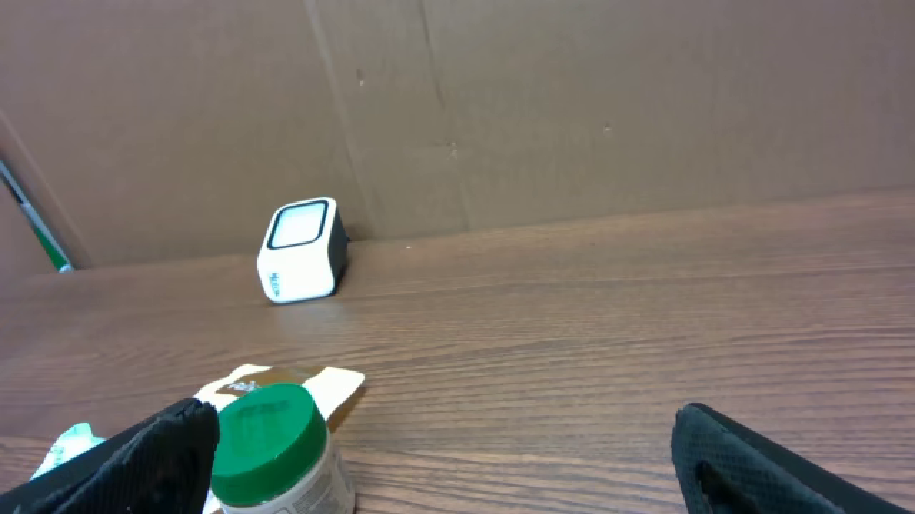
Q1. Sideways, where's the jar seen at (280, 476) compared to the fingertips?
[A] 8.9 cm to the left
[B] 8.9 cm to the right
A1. A

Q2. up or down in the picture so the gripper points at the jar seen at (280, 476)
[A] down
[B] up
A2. A

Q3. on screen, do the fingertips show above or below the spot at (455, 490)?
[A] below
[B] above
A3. B

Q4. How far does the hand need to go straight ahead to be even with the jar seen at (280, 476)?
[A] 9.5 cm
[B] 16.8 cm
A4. A

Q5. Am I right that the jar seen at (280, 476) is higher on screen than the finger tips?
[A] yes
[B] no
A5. B

